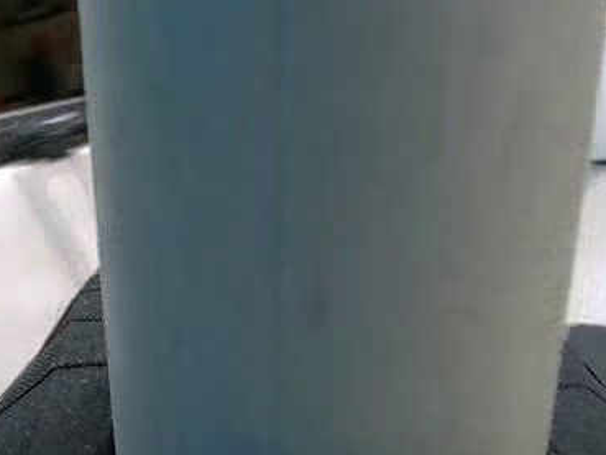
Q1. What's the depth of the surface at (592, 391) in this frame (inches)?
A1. around 2.9 inches

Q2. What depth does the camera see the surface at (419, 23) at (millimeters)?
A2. around 49 millimeters

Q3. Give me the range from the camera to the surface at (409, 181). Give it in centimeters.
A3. around 5.3 centimeters

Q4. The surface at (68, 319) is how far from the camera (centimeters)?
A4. around 7.5 centimeters

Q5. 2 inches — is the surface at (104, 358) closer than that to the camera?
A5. no

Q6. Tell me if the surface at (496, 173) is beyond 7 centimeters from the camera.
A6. no

